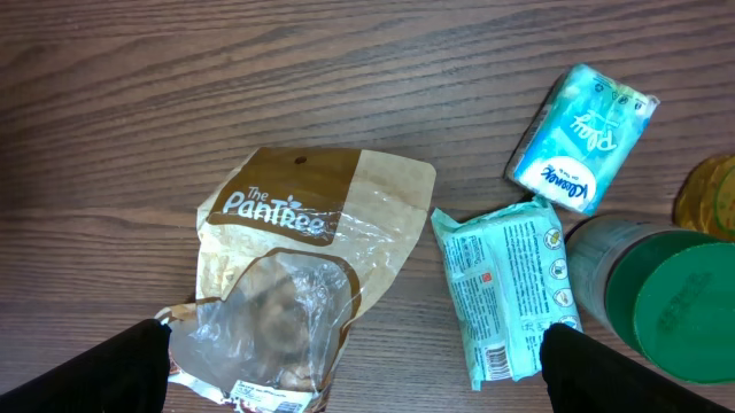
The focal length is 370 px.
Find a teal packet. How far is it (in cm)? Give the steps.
Position in the image: (501, 248)
Edges: (453, 300), (567, 273)
Apparent size = sqrt((567 - 453)^2 + (300 - 273)^2) = 117 px
Physical size: about 6.9 cm
Distance from the camera = focal length * physical size / apparent size = 370 * 6.9 / 117 = 21.8 cm
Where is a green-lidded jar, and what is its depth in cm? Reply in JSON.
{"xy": [651, 271], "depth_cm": 16.3}
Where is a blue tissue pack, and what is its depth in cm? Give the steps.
Position in the image: (590, 122)
Edges: (545, 197), (615, 81)
Apparent size = sqrt((615 - 545)^2 + (197 - 81)^2) = 135 px
Physical size: about 7.4 cm
Distance from the camera = focal length * physical size / apparent size = 370 * 7.4 / 135 = 20.3 cm
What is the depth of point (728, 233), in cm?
21.0
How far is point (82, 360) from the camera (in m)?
0.070
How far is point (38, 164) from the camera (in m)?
0.276
